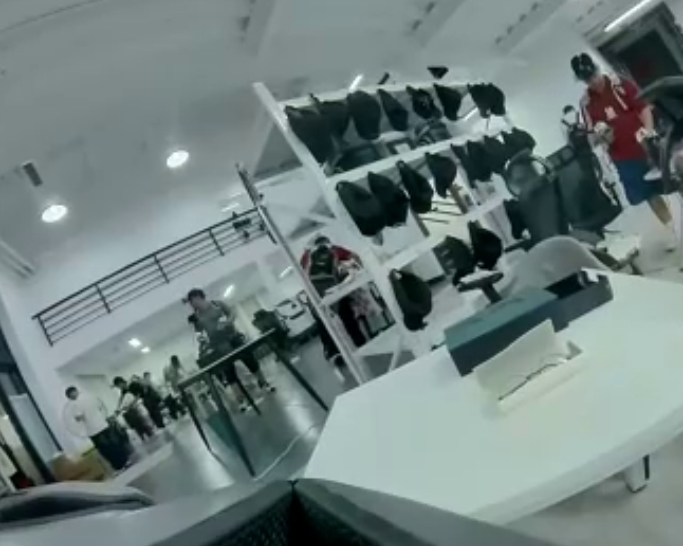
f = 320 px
### Camera distance of the surface at column 455, row 132 in centimeters? A rough figure will do. Tell me briefly.
About 221 cm.

### How much depth separates the surface at column 571, row 489 from the surface at column 113, row 235 in centimeters? A rough figure will do. Answer in a sentence.
That's about 572 cm.

### Work out how far the surface at column 11, row 297 is from the camera's viewpoint. Give it in centimeters. A rough figure will do. Tell me briefly.
Depth: 455 cm.

### Depth order question: does the surface at column 428, row 464 come after the surface at column 430, row 375 going away from the camera? Write 1 for yes and 0 for no.
0

### Check whether the distance from the camera to the surface at column 333, row 451 exceeds 100 cm. Write 1 for yes and 0 for no.
0

